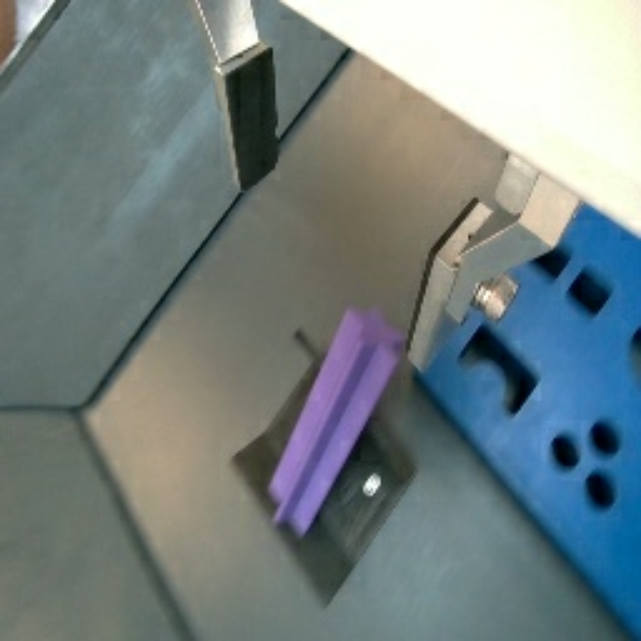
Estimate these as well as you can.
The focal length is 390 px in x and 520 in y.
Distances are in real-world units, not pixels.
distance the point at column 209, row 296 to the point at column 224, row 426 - 108 mm
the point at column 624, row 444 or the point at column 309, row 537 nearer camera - the point at column 624, row 444
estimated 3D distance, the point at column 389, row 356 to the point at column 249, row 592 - 223 mm
